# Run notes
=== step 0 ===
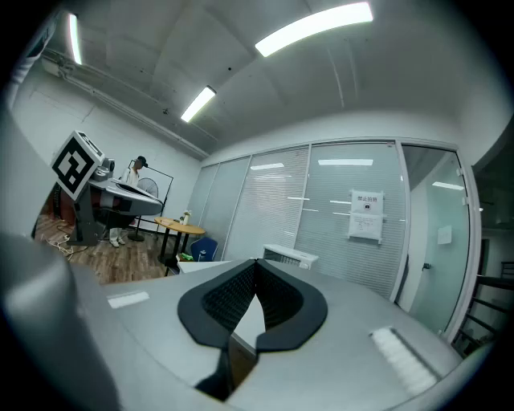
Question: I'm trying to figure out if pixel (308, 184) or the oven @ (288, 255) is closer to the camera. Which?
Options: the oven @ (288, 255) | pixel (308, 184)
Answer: the oven @ (288, 255)

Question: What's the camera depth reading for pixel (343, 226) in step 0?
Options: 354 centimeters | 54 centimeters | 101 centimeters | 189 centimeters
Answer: 101 centimeters

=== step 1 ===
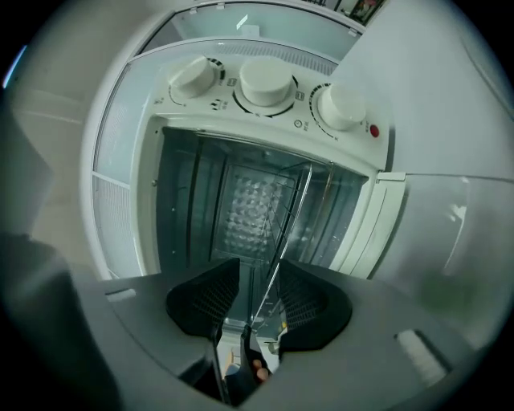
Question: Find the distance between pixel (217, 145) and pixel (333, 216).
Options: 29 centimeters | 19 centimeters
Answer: 19 centimeters

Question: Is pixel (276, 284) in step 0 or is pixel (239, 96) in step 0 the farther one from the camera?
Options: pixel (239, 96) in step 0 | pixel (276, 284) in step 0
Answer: pixel (239, 96) in step 0

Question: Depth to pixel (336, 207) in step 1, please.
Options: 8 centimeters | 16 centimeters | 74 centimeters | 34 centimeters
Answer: 16 centimeters

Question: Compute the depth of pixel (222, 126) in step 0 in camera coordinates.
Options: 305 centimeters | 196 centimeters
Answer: 305 centimeters

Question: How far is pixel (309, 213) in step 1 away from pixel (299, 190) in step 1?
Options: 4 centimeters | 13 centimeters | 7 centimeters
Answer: 7 centimeters

